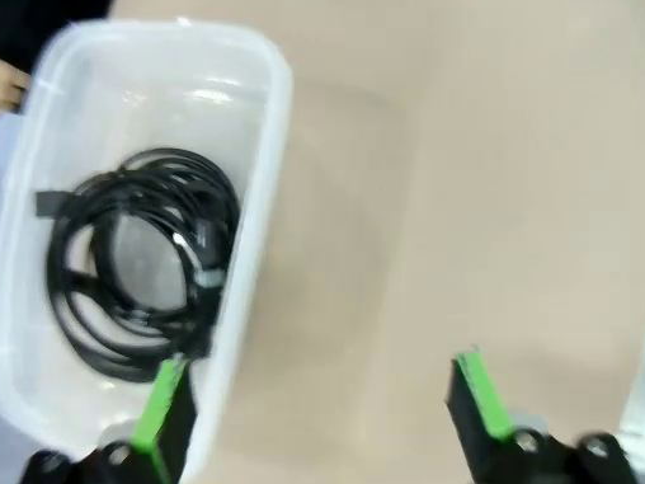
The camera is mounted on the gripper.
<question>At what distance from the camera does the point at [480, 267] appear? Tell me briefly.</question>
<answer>Somewhere near 373 mm.</answer>
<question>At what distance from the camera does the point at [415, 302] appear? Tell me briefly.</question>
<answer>Somewhere near 379 mm.</answer>
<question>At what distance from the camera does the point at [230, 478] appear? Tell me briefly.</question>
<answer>Somewhere near 396 mm.</answer>
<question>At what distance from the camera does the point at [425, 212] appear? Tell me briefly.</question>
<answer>Somewhere near 380 mm.</answer>
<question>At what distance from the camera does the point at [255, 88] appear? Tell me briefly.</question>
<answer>Somewhere near 368 mm.</answer>
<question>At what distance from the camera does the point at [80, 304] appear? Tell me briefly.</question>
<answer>Somewhere near 408 mm.</answer>
